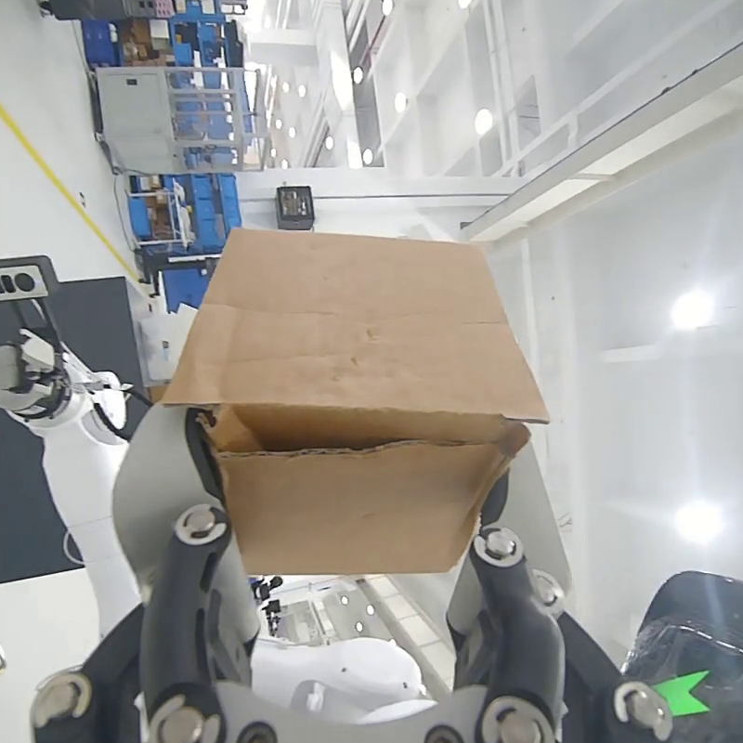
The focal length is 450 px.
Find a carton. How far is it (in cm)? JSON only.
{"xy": [347, 422], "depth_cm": 9.9}
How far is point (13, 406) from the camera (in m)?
0.417
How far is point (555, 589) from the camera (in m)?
0.085
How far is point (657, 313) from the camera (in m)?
5.362
